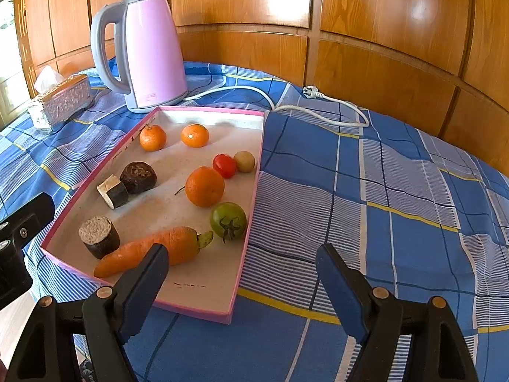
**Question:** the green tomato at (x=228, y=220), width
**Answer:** 3.2 cm

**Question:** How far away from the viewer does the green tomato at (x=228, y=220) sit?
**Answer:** 18.9 cm

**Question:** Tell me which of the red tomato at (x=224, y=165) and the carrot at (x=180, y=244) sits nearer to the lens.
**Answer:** The carrot

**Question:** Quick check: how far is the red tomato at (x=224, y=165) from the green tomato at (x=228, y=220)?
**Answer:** 8.7 cm

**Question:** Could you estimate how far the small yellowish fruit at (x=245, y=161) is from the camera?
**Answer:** 26.7 cm

